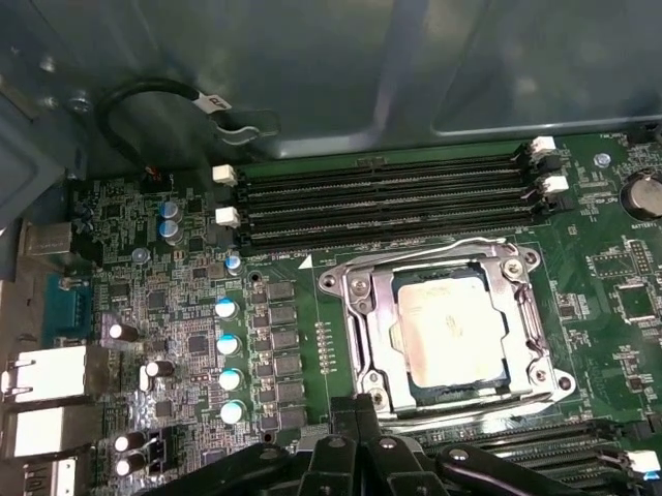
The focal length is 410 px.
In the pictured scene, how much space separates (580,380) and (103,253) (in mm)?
216

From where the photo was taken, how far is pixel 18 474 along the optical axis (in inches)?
5.46

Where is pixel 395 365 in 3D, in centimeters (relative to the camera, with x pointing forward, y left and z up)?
(16.7, -2.7, -4.6)

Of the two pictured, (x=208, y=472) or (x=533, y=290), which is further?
(x=533, y=290)

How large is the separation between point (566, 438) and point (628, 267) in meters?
0.086

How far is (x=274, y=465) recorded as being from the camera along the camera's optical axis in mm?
102

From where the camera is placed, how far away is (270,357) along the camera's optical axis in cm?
17.1

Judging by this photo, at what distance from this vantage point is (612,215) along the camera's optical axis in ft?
0.652

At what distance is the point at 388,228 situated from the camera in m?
0.189

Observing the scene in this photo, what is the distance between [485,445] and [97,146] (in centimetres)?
19.8

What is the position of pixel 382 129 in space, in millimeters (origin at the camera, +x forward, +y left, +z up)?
(190, -25, 57)

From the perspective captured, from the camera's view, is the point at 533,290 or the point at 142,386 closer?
the point at 142,386

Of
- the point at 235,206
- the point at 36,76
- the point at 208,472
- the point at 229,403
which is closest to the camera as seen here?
the point at 208,472

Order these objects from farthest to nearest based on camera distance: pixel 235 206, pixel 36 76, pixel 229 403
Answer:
pixel 235 206 > pixel 229 403 > pixel 36 76

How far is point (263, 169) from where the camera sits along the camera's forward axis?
0.640ft

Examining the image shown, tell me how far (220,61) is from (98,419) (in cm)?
14.2

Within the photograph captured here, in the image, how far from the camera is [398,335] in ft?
0.560

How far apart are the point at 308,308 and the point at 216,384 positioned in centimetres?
4.9

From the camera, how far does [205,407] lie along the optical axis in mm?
165

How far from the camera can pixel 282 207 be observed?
188 millimetres

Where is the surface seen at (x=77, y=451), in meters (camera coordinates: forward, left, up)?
(0.146, 0.091, -0.072)

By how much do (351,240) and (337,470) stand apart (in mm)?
107

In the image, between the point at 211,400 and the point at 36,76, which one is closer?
the point at 36,76
